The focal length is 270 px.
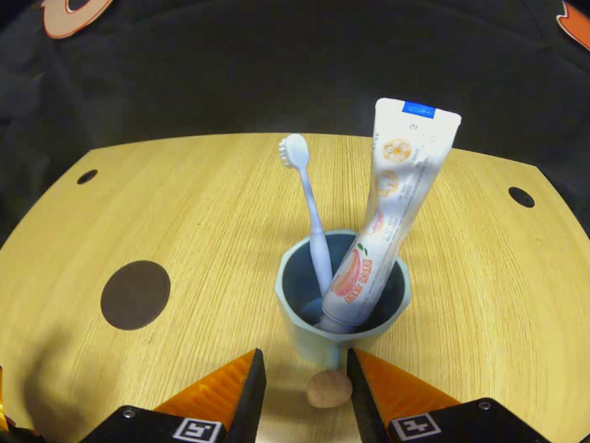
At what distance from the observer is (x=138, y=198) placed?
354 mm

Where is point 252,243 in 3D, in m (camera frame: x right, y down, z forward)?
(-0.045, 0.026, 0.276)

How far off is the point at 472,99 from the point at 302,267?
42.3 centimetres

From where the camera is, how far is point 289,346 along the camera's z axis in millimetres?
193

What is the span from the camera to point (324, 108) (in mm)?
415

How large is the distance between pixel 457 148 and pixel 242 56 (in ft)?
1.384

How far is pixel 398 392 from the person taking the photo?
0.086 meters

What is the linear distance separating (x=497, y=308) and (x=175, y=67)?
60.1cm

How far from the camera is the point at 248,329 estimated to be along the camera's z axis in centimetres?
20.6

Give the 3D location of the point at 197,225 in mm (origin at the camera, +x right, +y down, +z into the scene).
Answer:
(-115, 4, 302)

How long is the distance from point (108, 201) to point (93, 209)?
1.28 inches

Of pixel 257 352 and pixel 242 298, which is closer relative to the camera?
pixel 257 352

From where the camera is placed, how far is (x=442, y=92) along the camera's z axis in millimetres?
332

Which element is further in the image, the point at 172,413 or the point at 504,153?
the point at 504,153

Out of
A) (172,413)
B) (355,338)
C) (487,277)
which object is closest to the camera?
(172,413)

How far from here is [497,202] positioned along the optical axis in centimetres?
30.4

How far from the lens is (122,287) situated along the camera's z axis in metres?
0.240
